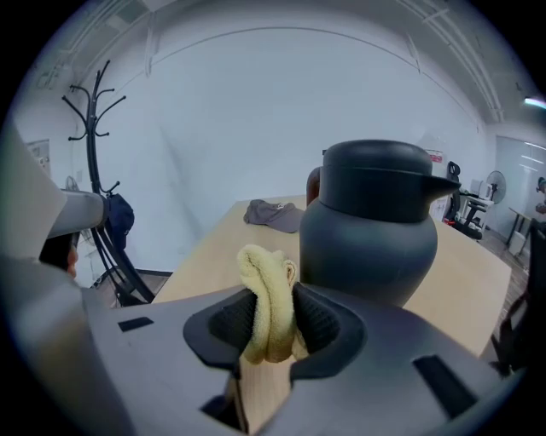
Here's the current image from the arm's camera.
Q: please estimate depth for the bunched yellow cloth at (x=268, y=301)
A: Approximately 8.6 centimetres.
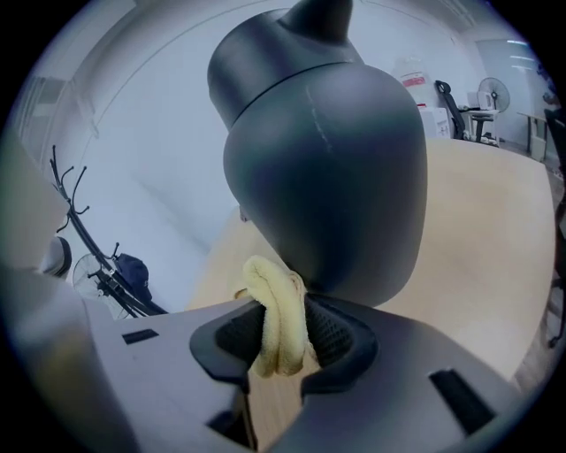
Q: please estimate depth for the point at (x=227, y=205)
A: Approximately 90.2 centimetres.
